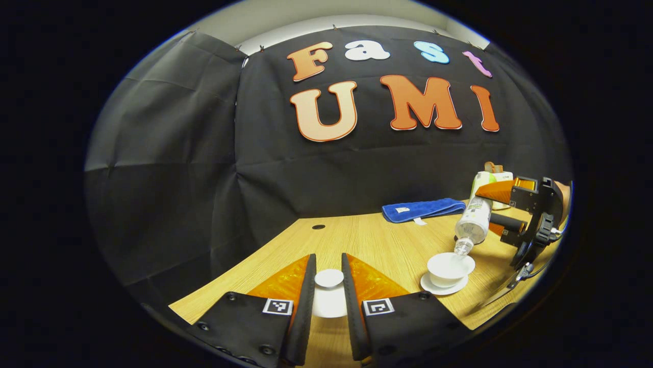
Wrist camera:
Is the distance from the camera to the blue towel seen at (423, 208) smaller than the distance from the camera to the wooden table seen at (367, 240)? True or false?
false
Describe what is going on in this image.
Two grippers are at work over a wooden table, one tilting a clear bottle over a white cup on a saucer while the other is near a small white object, with a blue cloth and a black backdrop behind them.
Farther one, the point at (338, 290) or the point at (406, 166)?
the point at (406, 166)
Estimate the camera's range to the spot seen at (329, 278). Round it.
around 10 centimetres
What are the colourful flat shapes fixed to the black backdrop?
They are letters.
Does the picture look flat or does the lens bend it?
The lens bends it strongly, giving a round fisheye view with black corners.
